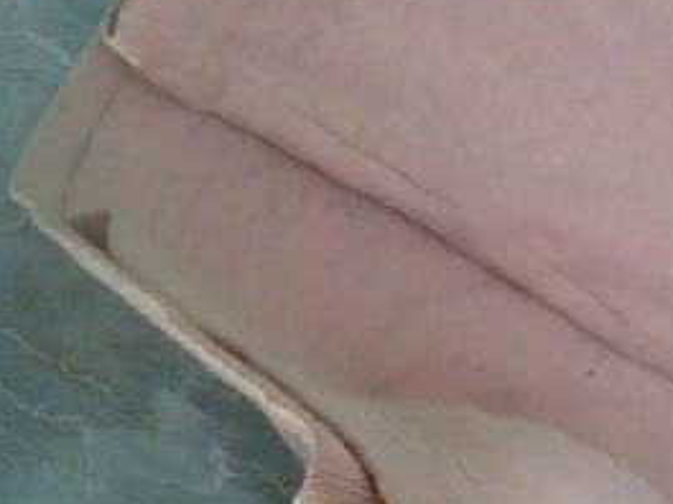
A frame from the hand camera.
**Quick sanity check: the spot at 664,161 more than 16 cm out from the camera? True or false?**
True

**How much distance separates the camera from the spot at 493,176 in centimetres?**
25.8 cm

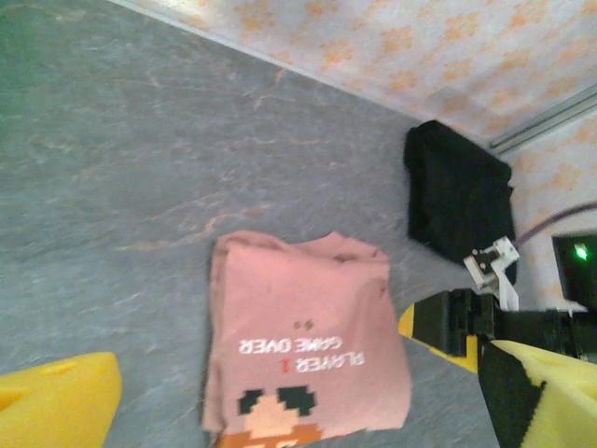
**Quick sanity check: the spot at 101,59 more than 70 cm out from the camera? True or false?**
False

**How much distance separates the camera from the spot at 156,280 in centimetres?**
37.1 cm

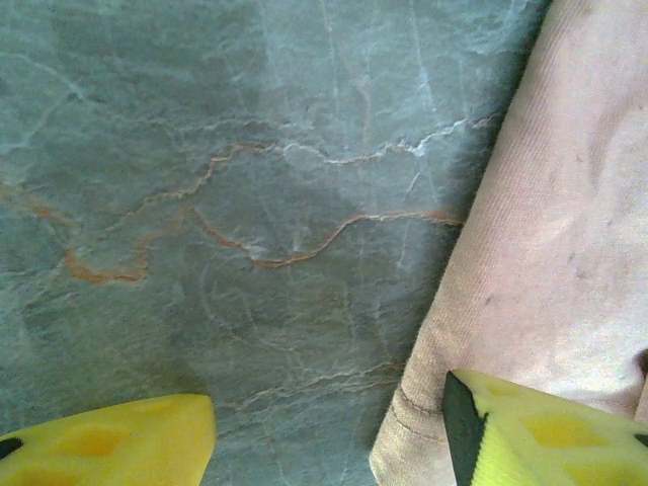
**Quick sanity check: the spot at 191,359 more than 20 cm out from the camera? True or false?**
False

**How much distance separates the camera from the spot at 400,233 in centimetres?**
8.8 cm

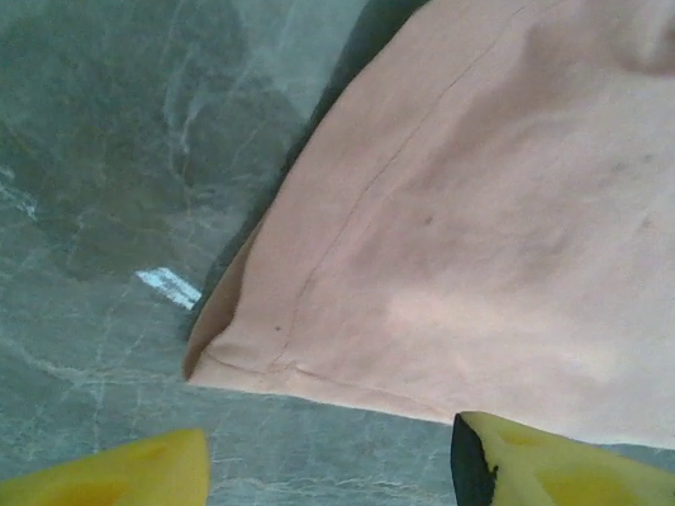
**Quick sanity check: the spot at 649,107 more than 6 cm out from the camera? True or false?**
True

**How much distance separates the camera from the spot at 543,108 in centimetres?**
13.5 cm

